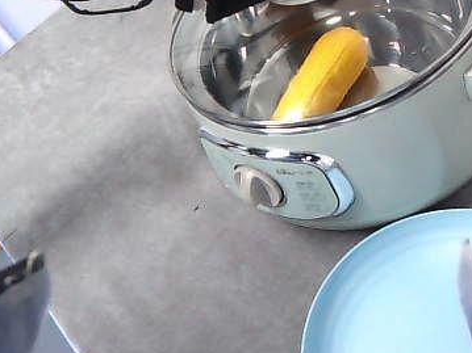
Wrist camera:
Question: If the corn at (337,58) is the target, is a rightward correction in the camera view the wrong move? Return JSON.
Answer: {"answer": "no"}

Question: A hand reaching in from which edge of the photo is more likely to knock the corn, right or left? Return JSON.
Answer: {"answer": "right"}

